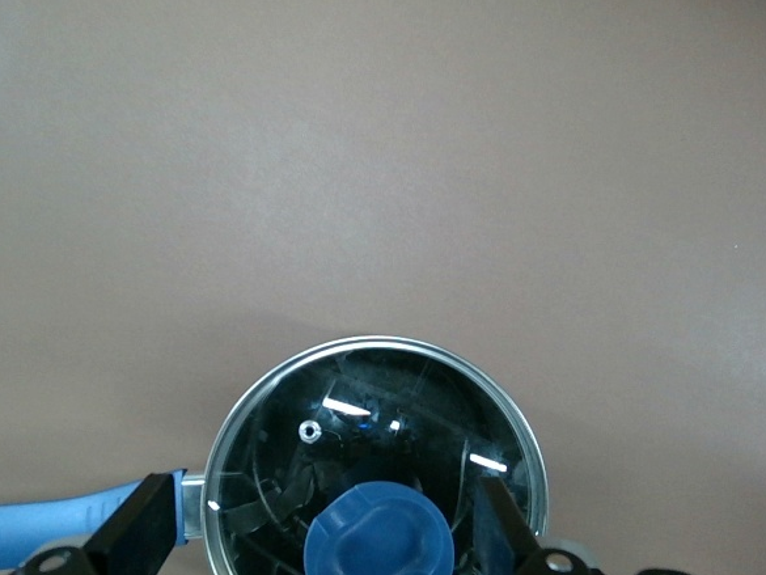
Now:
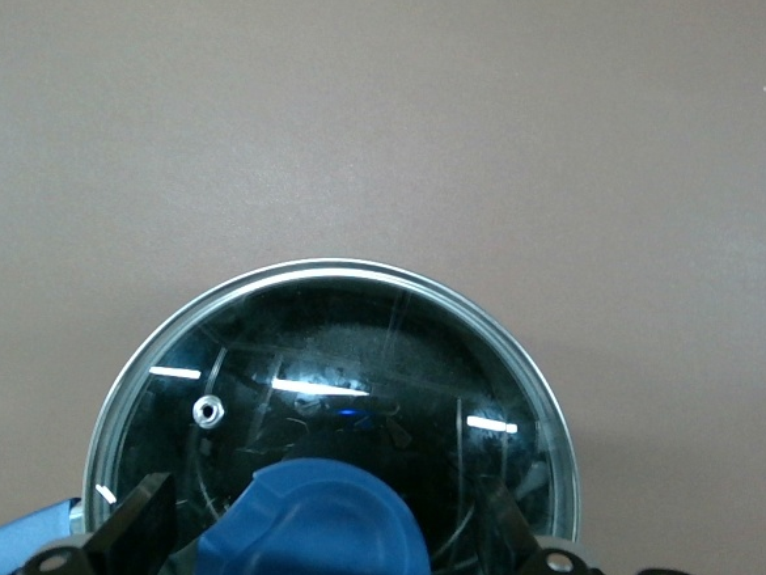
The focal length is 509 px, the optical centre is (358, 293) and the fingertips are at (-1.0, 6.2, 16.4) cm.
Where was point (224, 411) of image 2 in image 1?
[321, 433]
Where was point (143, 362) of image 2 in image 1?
[263, 387]
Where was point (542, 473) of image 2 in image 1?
[521, 493]
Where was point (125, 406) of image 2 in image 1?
[244, 412]
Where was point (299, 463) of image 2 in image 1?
[381, 483]
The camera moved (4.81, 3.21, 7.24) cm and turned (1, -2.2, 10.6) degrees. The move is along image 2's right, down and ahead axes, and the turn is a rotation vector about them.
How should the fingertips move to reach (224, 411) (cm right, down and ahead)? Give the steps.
In image 1: (321, 433)
Lens distortion: small
Corrected for the turn = (321, 433) rotated by (-1, 2.2, -10.6) degrees = (368, 445)
Shift in x = 368 - 224 = 144 px
Pixels from centre = 368 - 358 = 10 px
Depth = (focal length × move right - pixels from centre × move ahead) / shift = (509 × 4.81 - 10 × 7.24) / 144 = (2448.29 - 72.4) / 144 = 2375.89 / 144 = 16.5 cm
Right of the camera = (x - centre x) × depth / focal length = (224 - 358) × 16.5 / 509 = -4.3 cm
Down from the camera = (y - centre y) × depth / focal length = (411 - 293) × 16.5 / 509 = 3.8 cm
Offset = (right, down, depth) - fingertips = (-4.3, 3.8, 16.5) - (-1.0, 6.2, 16.4) = (-3.3, -2.4, 0.1) cm
Between the fingers? no
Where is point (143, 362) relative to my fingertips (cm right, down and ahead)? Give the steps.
In image 1: (263, 387)
Lens distortion: small
Corrected for the turn = (263, 387) rotated by (-1, 2.2, -10.6) degrees = (302, 410)
Shift in x = 302 - 143 = 159 px
Pixels from centre = 302 - 358 = -56 px
Depth = (focal length × move right - pixels from centre × move ahead) / shift = (509 × 4.81 - (-56) × 7.24) / 159 = (2448.29 - (-405.44)) / 159 = 2853.73 / 159 = 17.9 cm
Right of the camera = (x - centre x) × depth / focal length = (143 - 358) × 17.9 / 509 = -7.6 cm
Down from the camera = (y - centre y) × depth / focal length = (362 - 293) × 17.9 / 509 = 2.4 cm
Offset = (right, down, depth) - fingertips = (-7.6, 2.4, 17.9) - (-1.0, 6.2, 16.4) = (-6.6, -3.8, 1.5) cm
Between the fingers? no
